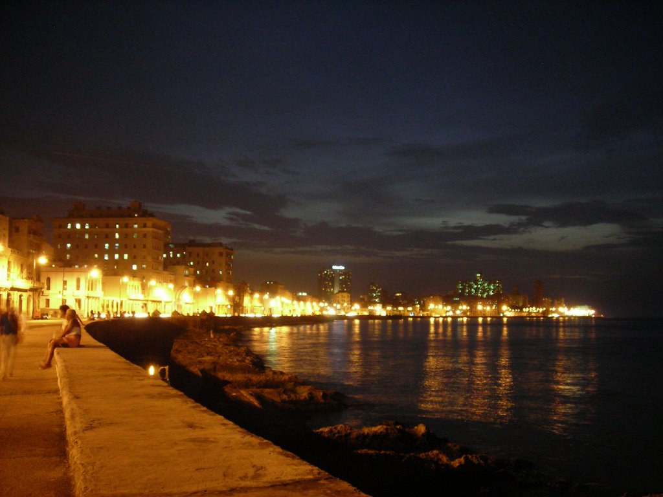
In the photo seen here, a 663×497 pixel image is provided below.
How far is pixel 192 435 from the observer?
7426mm

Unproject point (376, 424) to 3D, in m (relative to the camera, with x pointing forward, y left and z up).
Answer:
(23.70, -1.72, -6.71)

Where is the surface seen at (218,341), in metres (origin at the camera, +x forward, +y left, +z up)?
(61.22, 11.13, -9.15)

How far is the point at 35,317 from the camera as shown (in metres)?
59.9

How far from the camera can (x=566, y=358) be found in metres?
63.4

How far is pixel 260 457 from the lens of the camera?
637 centimetres

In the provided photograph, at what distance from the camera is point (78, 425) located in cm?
796

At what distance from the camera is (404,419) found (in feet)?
83.0

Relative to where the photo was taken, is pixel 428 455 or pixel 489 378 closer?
pixel 428 455

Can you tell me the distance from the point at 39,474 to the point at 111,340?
138 feet

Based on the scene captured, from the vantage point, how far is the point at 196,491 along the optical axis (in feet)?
17.3

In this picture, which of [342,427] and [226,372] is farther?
[226,372]

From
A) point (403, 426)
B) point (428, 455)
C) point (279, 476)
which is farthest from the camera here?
point (403, 426)

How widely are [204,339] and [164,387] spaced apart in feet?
171

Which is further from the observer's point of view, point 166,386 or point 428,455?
point 428,455

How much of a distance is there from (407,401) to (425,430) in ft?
38.7

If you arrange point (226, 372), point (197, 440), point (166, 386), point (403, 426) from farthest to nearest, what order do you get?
point (226, 372) → point (403, 426) → point (166, 386) → point (197, 440)

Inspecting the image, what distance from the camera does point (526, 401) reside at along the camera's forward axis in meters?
31.9

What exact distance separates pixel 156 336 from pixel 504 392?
42.3 metres

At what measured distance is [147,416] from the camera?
28.5 ft

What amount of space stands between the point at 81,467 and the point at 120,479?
2.21ft

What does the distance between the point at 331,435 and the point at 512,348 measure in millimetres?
66889

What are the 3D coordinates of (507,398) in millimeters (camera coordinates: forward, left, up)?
(32906, -9344, -7938)
